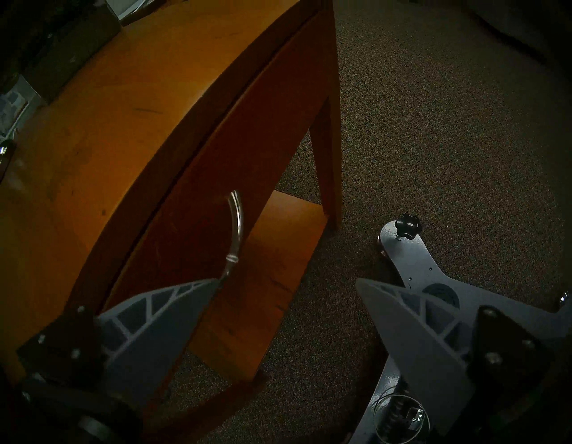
I want to know how far the spot at pixel x=237, y=118 is from the camera. (Unit: cm) Round it.
Answer: 13 centimetres.
Of the spot at pixel x=457, y=78 and the spot at pixel x=337, y=337, which has the smaller depth?
Answer: The spot at pixel x=337, y=337.
From the camera, how far is the drawer at pixel x=198, y=198, in cm? Round it.
Answer: 13 centimetres.
